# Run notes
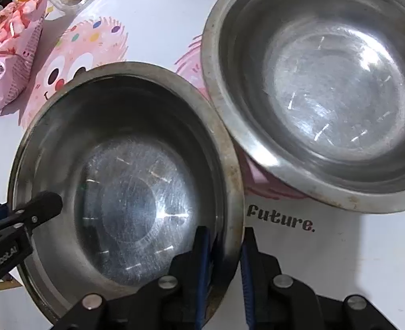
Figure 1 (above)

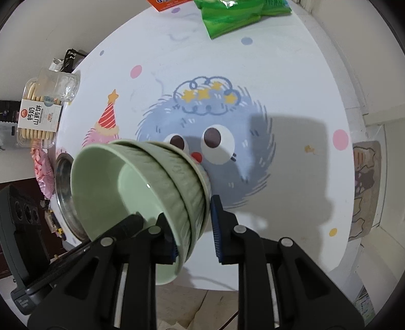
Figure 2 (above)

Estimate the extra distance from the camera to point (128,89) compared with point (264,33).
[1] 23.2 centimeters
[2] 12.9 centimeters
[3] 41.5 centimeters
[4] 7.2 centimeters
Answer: [4]
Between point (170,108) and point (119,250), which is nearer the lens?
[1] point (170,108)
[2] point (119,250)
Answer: [2]
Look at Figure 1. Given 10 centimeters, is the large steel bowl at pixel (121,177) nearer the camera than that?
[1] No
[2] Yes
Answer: [1]
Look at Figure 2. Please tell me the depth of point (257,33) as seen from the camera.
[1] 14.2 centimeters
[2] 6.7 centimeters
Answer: [1]
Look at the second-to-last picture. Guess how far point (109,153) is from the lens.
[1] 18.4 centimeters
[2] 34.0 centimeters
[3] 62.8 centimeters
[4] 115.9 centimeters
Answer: [1]
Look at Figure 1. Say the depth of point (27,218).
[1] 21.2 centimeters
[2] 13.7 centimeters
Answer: [2]
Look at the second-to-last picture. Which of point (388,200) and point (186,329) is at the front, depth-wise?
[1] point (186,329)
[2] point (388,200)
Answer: [1]
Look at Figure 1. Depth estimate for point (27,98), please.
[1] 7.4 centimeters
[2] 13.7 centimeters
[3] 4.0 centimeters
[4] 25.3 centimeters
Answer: [4]
